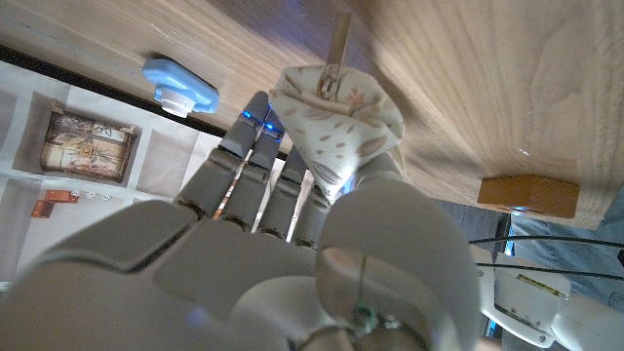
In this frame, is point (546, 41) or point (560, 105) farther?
point (560, 105)

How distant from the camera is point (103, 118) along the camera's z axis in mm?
471

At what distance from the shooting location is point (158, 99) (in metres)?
0.276

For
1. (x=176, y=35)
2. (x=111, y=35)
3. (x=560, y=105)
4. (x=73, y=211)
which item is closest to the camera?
(x=560, y=105)

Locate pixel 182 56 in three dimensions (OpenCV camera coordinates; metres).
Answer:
(-0.129, -0.119, 0.224)

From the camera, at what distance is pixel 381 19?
113mm

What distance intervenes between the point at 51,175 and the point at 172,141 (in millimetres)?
222

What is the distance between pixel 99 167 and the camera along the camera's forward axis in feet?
1.591

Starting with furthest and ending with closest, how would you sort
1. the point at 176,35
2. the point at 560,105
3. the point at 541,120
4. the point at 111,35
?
1. the point at 111,35
2. the point at 176,35
3. the point at 541,120
4. the point at 560,105

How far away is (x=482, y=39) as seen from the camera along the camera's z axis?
0.108 metres

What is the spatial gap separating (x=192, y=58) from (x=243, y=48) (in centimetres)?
8.2

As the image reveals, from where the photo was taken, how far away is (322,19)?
0.125 meters

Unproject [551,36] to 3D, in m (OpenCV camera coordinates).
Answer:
(0.109, -0.060, 0.097)

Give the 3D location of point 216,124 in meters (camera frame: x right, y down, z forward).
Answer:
(-0.239, -0.137, 0.568)

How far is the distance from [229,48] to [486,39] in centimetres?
17.8

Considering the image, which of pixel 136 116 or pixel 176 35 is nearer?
pixel 176 35

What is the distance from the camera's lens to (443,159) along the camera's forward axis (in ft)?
1.031

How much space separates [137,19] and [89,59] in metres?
0.249

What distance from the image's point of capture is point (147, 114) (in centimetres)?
51.0

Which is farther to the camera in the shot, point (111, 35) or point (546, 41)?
point (111, 35)

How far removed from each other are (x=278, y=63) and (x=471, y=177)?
1.211 ft

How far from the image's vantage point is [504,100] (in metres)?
0.149

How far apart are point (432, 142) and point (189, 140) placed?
1.806ft
